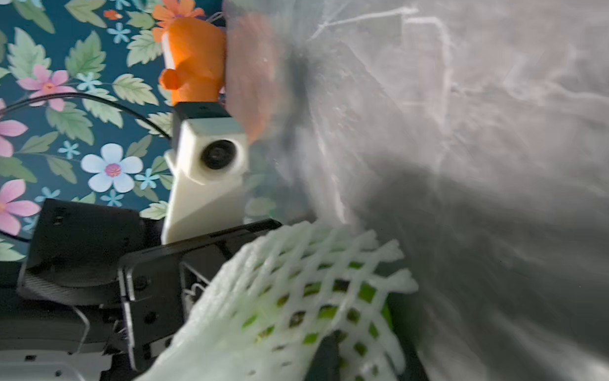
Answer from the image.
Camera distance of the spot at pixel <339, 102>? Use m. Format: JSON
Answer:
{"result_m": 0.184}
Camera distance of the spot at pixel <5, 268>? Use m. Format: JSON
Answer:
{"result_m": 0.288}
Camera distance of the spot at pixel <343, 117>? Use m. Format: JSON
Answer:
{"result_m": 0.179}
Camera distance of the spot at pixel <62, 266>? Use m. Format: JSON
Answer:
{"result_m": 0.253}
